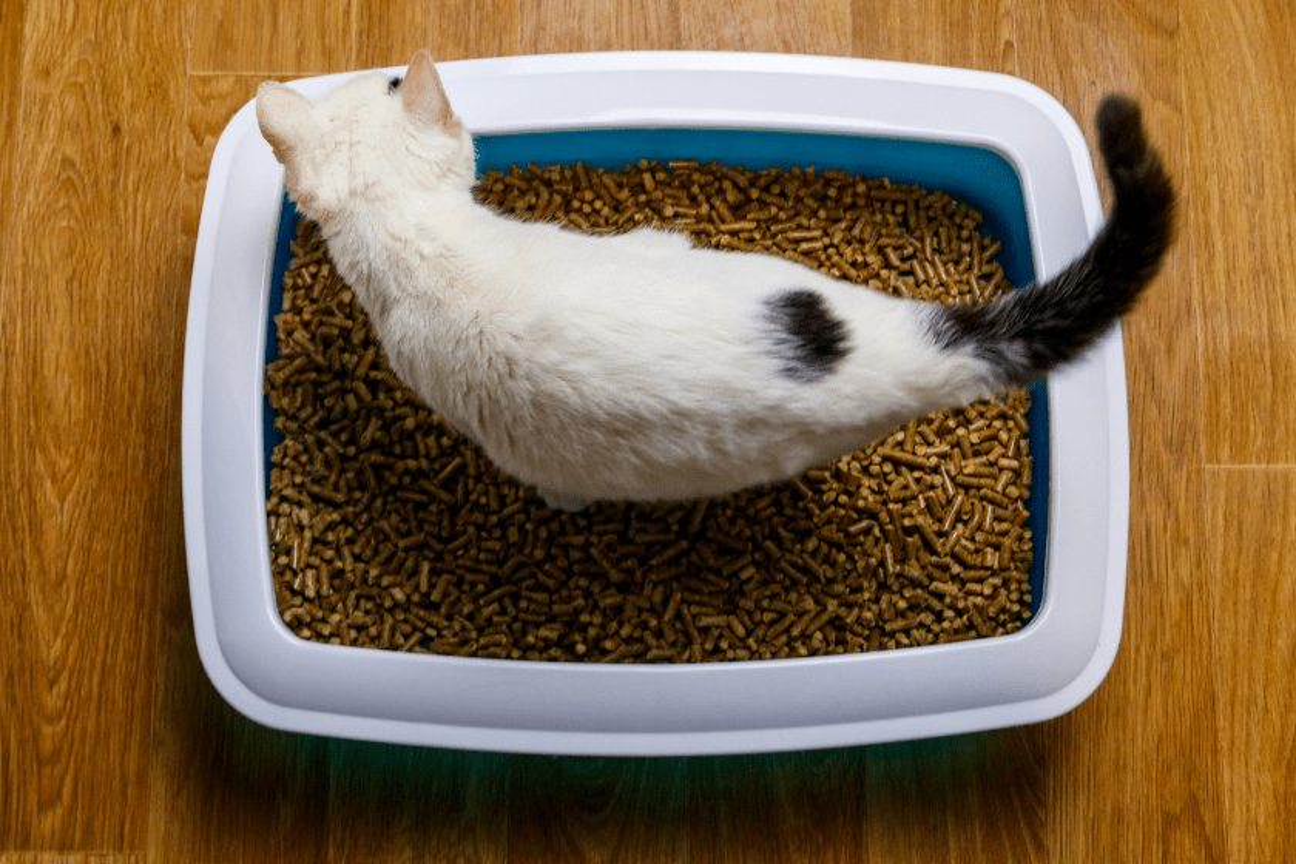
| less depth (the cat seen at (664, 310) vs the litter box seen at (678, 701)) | The cat |
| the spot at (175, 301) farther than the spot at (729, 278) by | 0.212 m |
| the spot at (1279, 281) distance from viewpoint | 0.728 m |
